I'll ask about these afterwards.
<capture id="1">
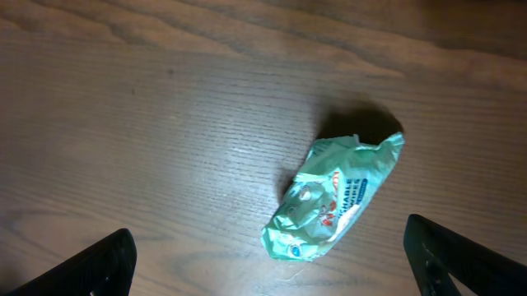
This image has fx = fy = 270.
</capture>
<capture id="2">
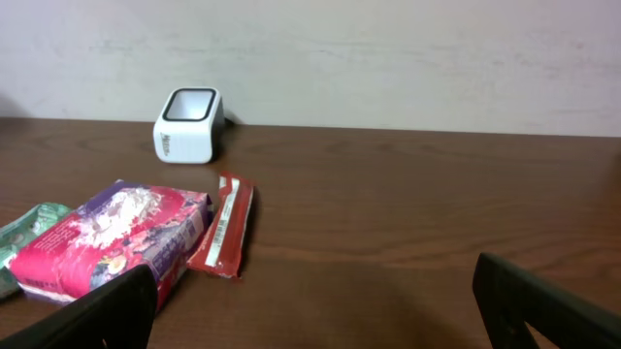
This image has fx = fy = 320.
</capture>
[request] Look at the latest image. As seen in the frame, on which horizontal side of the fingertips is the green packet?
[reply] left
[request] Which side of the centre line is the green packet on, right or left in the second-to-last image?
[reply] right
